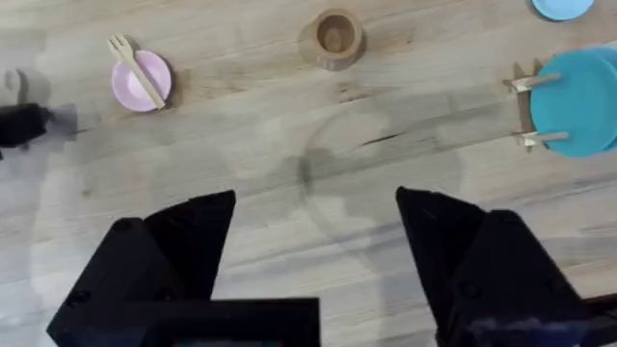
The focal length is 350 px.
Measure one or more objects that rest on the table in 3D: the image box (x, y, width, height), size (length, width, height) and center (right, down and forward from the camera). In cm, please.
1. wooden cup: [299, 9, 66, 62]; [8.4, 6.1, 5.8]; [2.9, -15.6, 42.5] cm

